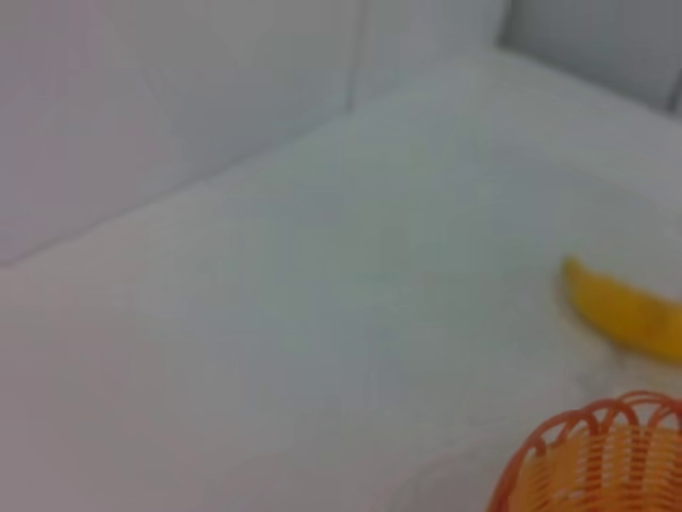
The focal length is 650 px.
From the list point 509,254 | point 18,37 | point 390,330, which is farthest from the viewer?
point 509,254

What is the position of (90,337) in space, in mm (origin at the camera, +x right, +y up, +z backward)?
(-143, -46, -383)

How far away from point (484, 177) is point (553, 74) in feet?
1.129

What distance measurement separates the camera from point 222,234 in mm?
481

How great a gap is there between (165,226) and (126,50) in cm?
12.9

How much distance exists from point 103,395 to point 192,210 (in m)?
0.183

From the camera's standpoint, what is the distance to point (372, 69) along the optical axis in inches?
26.01

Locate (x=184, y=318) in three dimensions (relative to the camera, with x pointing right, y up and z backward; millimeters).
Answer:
(-93, -37, -407)

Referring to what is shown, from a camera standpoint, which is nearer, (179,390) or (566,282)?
(179,390)

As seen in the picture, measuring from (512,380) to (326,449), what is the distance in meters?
0.135

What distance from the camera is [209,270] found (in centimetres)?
44.7

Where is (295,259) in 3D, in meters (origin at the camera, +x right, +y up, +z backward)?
(-0.028, -0.001, -0.472)

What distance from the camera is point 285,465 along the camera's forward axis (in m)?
0.336

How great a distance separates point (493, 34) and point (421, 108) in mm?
263

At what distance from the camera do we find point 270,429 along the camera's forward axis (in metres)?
0.352

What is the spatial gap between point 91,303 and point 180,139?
0.144 m

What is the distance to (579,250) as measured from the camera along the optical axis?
0.543 meters

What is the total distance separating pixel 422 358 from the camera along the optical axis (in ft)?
1.356

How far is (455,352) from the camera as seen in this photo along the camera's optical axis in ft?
1.386

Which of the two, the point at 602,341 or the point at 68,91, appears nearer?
the point at 68,91

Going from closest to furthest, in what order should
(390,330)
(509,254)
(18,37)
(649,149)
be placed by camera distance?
(18,37) → (390,330) → (509,254) → (649,149)

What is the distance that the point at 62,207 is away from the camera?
0.424 meters
